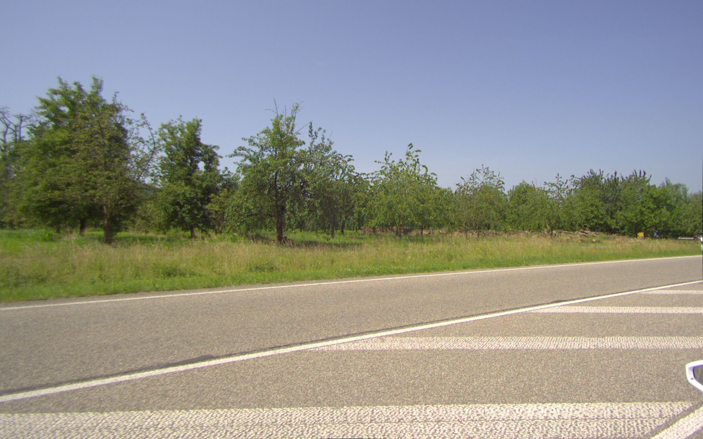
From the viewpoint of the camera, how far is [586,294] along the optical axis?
7757 mm

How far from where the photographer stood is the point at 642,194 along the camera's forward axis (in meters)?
40.5

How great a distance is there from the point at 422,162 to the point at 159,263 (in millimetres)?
19960

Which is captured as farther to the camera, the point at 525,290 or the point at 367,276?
the point at 367,276

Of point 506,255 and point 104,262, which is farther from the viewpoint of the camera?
point 506,255

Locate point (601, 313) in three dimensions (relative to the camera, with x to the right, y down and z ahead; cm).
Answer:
(426, 151, 620)

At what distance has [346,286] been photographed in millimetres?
8150

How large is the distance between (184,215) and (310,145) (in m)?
9.61

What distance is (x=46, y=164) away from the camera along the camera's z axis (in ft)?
56.9

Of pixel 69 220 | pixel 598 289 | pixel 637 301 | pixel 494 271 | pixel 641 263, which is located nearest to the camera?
pixel 637 301

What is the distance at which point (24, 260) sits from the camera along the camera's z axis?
9042mm

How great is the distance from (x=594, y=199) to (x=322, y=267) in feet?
143

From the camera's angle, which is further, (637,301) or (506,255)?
(506,255)

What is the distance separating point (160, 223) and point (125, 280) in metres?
19.1

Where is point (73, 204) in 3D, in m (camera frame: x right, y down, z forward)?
(-12.97, -0.78, 16.67)

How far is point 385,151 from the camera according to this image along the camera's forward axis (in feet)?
81.8

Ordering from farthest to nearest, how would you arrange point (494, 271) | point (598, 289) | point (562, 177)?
point (562, 177) > point (494, 271) > point (598, 289)

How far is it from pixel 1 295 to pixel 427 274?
924cm

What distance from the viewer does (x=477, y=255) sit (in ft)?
50.2

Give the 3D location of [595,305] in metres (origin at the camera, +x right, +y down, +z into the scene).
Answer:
(4.53, 1.50, 6.76)

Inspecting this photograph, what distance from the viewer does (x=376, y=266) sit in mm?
10994

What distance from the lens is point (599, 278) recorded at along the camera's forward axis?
33.2ft

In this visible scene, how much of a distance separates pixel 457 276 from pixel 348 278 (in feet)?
10.3
